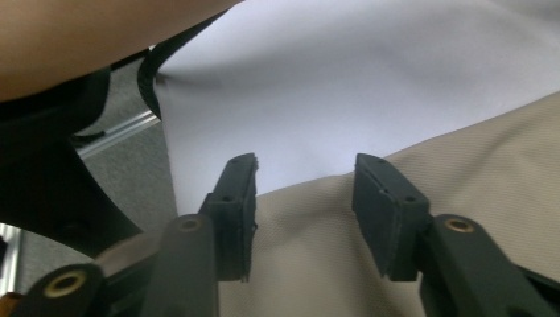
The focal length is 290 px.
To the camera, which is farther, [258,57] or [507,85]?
[258,57]

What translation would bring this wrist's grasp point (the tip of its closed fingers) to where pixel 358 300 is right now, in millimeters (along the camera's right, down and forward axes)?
(22, 50, 1)

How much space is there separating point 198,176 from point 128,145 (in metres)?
1.091

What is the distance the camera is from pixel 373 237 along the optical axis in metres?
0.083

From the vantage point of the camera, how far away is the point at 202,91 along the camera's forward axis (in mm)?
192

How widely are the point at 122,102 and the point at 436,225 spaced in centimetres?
140.5

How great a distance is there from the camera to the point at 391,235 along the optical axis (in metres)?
0.072

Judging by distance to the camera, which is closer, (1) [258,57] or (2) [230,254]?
(2) [230,254]

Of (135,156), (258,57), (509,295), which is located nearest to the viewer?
(509,295)

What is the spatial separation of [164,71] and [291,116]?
109 mm

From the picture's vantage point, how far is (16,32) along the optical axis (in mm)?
119

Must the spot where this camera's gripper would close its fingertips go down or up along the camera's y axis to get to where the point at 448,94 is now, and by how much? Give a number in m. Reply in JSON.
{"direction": "up", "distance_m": 0.040}

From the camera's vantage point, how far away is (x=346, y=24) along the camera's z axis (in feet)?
0.636

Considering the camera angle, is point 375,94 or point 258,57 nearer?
point 375,94

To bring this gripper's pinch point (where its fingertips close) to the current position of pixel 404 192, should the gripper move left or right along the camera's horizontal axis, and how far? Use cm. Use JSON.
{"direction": "right", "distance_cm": 2.4}

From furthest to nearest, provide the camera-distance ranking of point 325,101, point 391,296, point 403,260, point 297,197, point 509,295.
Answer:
1. point 325,101
2. point 297,197
3. point 391,296
4. point 403,260
5. point 509,295

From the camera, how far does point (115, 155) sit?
109.3 cm

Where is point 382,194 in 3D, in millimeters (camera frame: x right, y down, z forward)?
(28, 10, 77)

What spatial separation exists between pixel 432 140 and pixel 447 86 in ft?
0.118

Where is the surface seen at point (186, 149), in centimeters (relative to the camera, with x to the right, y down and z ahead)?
(-5.5, -0.5, 16.9)

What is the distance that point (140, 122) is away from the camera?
115.3 cm

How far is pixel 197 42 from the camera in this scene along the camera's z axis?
0.220 meters

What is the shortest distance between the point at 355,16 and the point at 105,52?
156 mm

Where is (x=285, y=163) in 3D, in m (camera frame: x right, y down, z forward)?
(0.003, 0.003, 0.152)

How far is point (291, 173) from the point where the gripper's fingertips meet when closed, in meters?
0.035

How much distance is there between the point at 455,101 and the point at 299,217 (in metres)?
0.100

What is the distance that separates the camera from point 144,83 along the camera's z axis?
0.208 m
